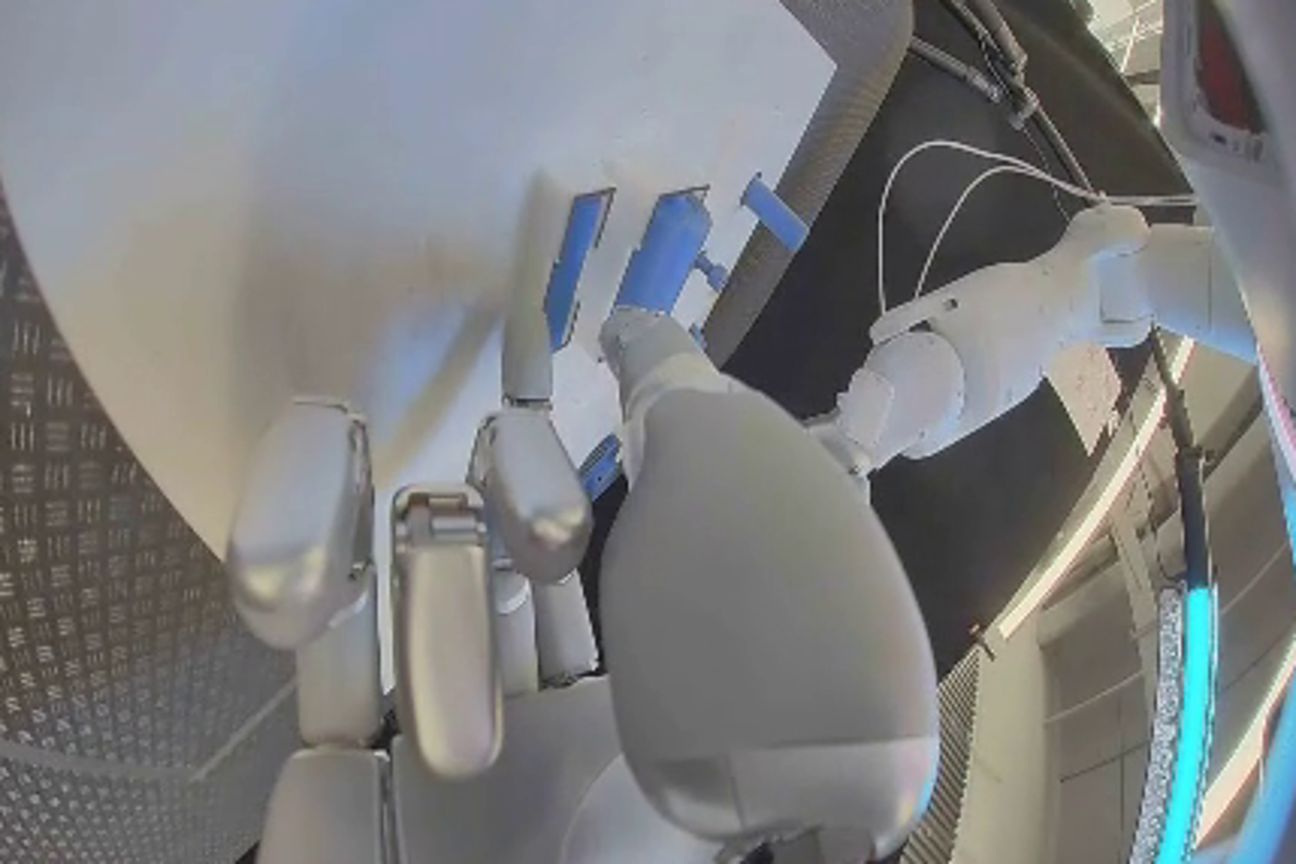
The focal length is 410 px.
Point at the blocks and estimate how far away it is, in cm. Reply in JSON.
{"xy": [666, 255], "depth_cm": 13.6}
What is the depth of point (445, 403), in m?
0.136
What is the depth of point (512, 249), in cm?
11.5
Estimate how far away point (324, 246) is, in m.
0.069
